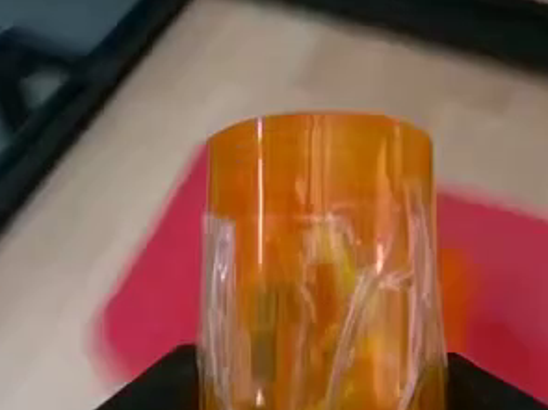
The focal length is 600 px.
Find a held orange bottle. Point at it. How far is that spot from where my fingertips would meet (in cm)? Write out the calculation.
Where the fingertips would meet: pixel (326, 381), depth ~ 11.0 cm
Held orange bottle: pixel (318, 325), depth ~ 8.8 cm
Forward = object depth - fingertip depth = 8.8 - 11.0 = -2.2 cm
Right of the fingertips ~ -0.3 cm
Down from the fingertips ~ -1.2 cm
Straight-line distance = sqrt(forward**2 + right**2 + down**2) = sqrt((-2.2)**2 + (-0.3)**2 + (-1.2)**2) = 2.5 cm
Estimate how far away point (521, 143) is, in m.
0.374
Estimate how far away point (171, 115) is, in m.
0.363
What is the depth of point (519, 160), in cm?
36.5
